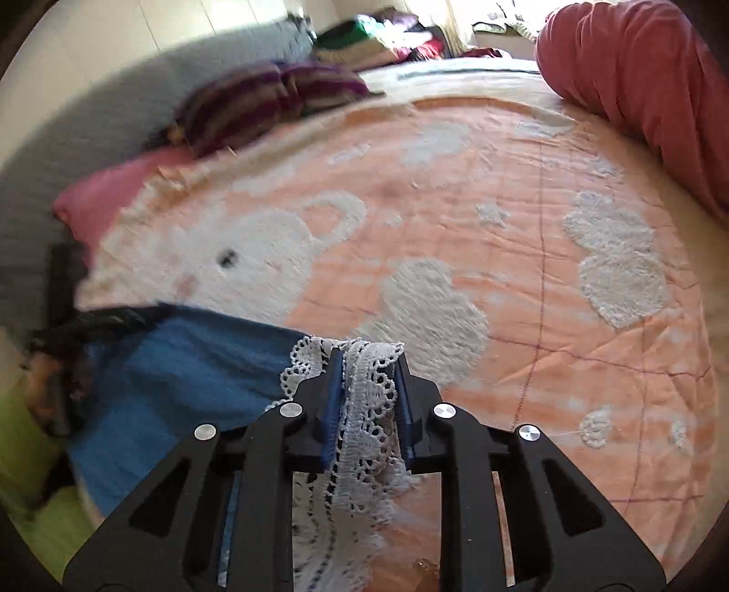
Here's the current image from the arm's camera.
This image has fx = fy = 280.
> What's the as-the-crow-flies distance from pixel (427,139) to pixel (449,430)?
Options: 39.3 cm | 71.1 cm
39.3 cm
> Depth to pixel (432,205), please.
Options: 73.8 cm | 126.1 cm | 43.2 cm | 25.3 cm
25.3 cm
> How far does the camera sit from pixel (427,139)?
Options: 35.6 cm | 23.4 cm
35.6 cm
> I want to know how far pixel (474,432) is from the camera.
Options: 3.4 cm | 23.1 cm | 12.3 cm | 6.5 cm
6.5 cm
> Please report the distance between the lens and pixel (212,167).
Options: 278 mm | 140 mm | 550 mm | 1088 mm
550 mm
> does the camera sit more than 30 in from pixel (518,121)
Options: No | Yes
No
